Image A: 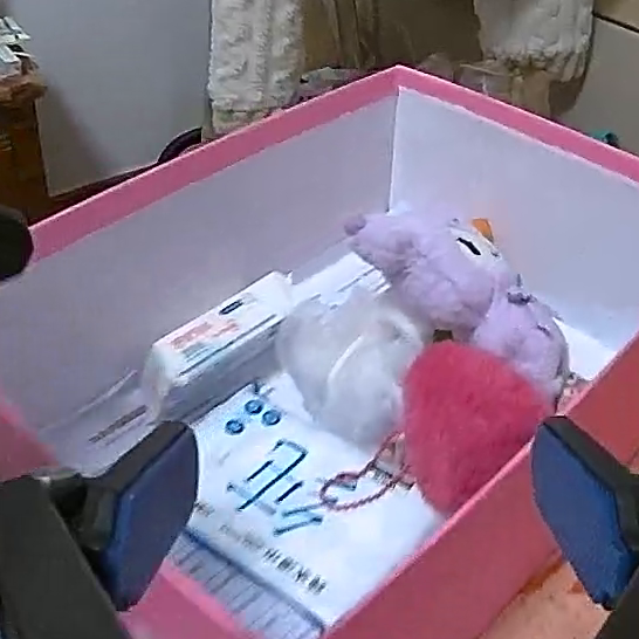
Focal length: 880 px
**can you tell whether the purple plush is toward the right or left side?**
Right.

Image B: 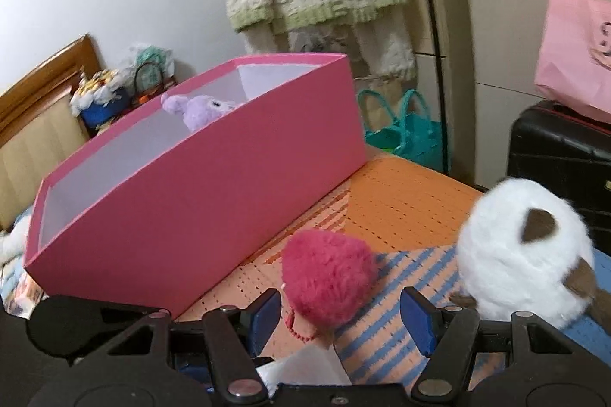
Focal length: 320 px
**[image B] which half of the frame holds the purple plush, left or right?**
Left.

